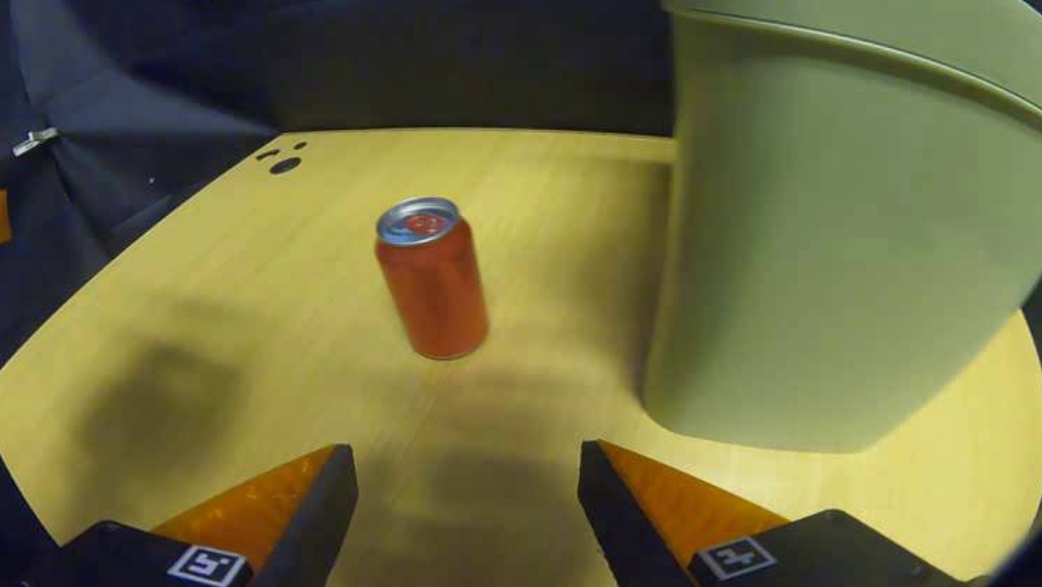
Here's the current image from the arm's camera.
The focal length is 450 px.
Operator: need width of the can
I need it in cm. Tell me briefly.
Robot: For the can, the width is 5.7 centimetres.
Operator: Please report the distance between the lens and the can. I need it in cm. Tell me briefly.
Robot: The depth of the can is 26.2 centimetres.
